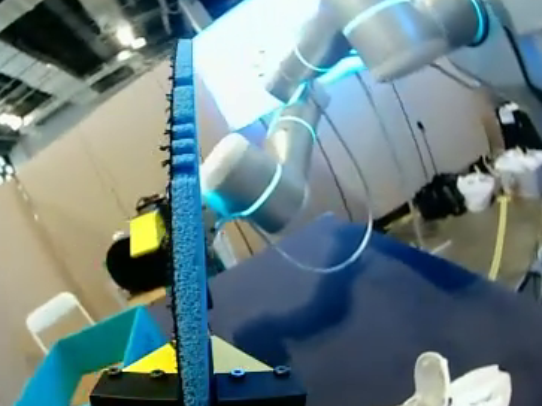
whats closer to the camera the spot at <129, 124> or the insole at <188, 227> insole at <188, 227>
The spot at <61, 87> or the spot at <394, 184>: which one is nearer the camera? spot at <394, 184>
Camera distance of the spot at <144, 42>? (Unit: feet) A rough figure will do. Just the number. 18
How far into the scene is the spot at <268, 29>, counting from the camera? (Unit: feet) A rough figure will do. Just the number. 5
